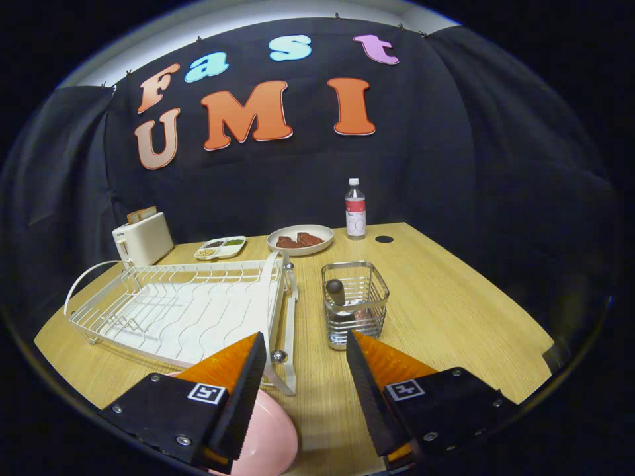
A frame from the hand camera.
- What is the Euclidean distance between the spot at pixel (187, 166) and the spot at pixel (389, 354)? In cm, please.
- 89.9 cm.
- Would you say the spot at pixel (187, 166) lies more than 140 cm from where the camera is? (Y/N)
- N.
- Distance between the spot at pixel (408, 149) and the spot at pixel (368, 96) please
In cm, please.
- 27.1 cm.
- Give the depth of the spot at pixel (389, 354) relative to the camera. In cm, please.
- 9.8 cm.
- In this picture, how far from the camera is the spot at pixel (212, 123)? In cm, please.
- 63.5 cm.
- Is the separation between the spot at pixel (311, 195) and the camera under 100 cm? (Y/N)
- Y.
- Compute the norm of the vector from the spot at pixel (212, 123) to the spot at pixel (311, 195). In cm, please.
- 50.1 cm.
